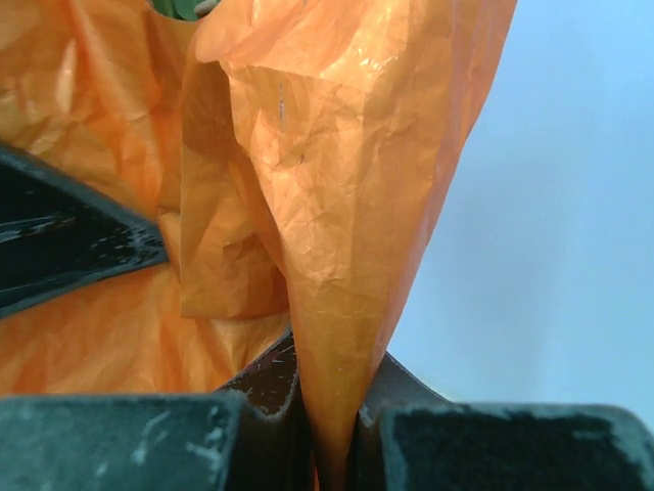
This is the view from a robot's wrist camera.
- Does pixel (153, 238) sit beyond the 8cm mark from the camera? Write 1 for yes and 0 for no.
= 1
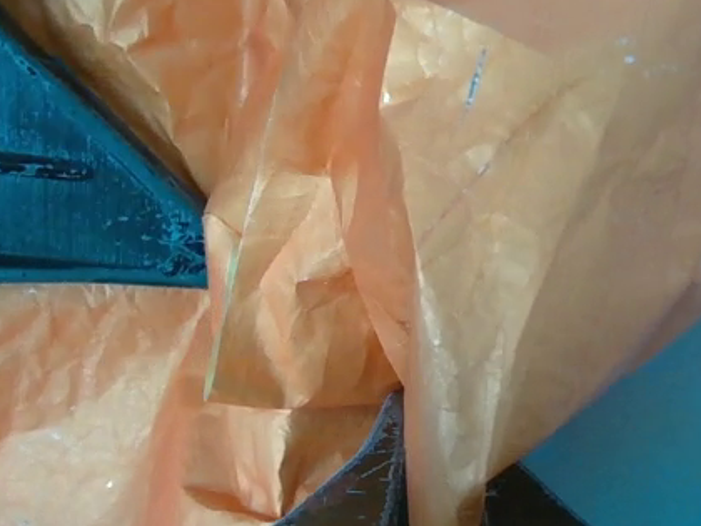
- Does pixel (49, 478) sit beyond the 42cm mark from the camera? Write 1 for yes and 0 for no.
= 0
